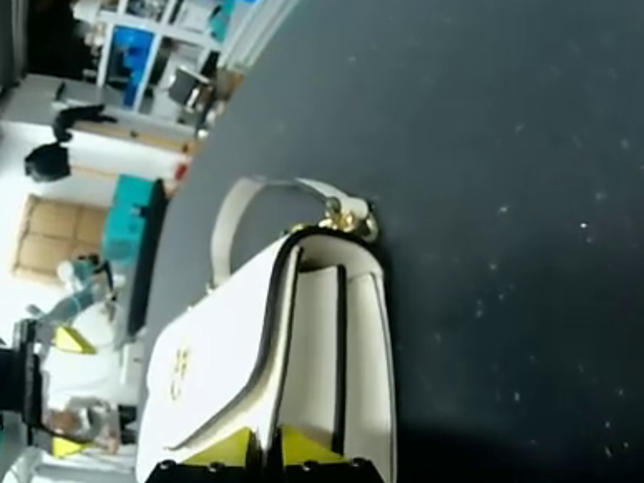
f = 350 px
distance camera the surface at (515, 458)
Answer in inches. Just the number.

2.9

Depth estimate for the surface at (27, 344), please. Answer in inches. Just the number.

9.5

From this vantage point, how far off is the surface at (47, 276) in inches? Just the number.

94.5

